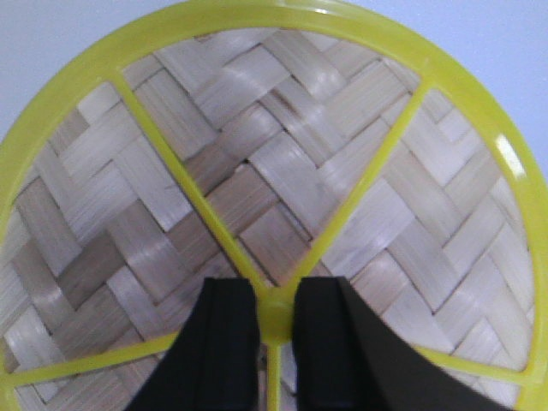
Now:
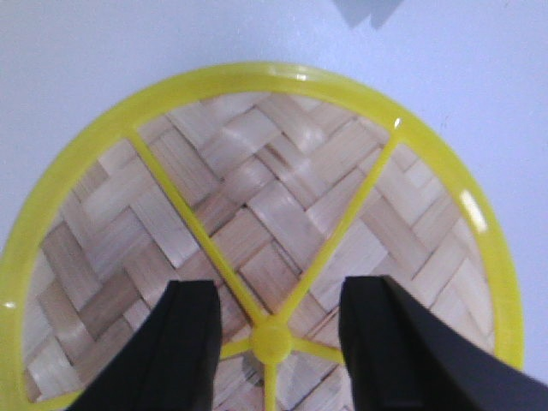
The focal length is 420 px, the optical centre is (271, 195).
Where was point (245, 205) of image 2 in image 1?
[246, 161]
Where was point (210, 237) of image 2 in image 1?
[204, 197]
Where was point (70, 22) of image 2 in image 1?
out of view
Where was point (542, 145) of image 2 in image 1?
out of view
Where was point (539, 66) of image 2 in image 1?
out of view
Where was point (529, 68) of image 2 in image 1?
out of view
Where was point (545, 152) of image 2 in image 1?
out of view
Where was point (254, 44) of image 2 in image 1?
out of view
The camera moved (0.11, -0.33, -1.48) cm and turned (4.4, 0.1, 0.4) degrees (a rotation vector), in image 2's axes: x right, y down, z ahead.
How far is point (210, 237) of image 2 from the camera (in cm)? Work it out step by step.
Same point in image 1: (204, 197)
Lens distortion: small
Without the rotation = (204, 197) rotated by (-4.4, -0.1, -0.4) degrees = (203, 230)
Disparity in x = 203 − 210 = -7 px, too small to triangulate
Depth by eye ≈ 16.3 cm
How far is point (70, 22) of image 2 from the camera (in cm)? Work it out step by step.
Same point in image 1: out of view, so can't triangulate
Depth by eye ≈ 33.6 cm
